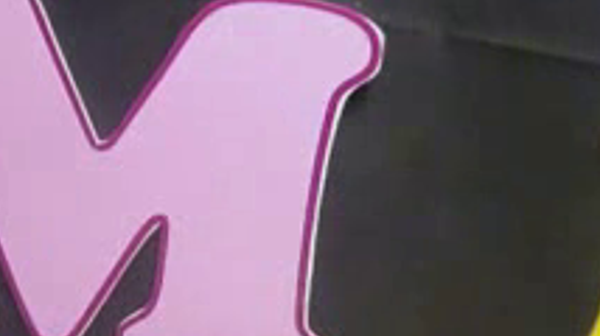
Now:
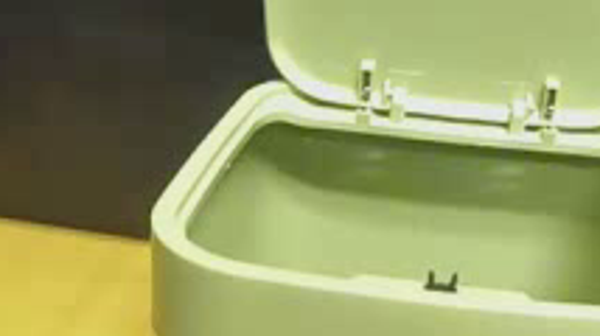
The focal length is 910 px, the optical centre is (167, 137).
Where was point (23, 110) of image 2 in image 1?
out of view
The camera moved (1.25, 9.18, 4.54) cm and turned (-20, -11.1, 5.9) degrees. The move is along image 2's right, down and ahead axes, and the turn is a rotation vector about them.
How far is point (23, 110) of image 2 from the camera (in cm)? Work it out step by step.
In image 1: out of view, so can't triangulate
Estimated depth ≈ 74.3 cm
